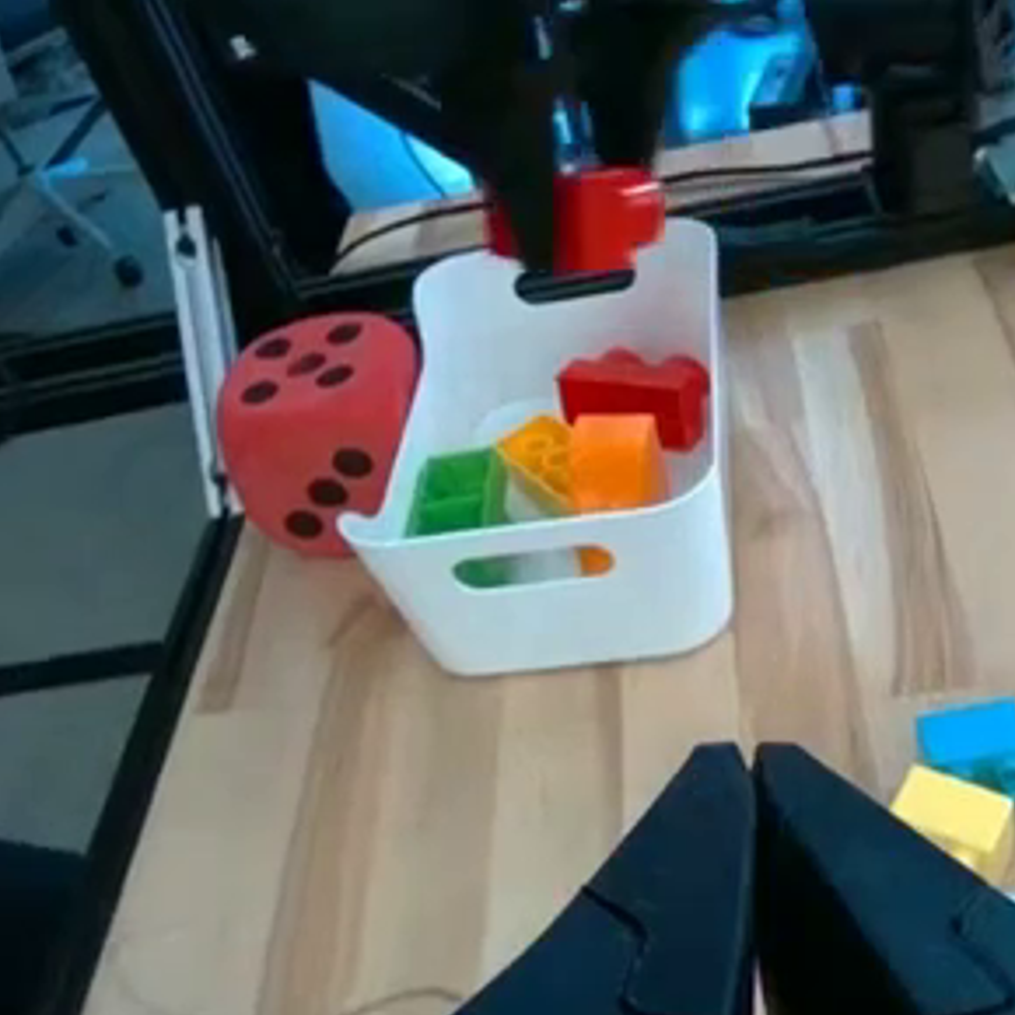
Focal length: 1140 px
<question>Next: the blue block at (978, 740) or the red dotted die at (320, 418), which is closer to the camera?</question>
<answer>blue block</answer>
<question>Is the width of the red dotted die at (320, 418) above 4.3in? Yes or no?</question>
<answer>No</answer>
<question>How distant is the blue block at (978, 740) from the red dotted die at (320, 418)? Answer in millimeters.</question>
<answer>286</answer>
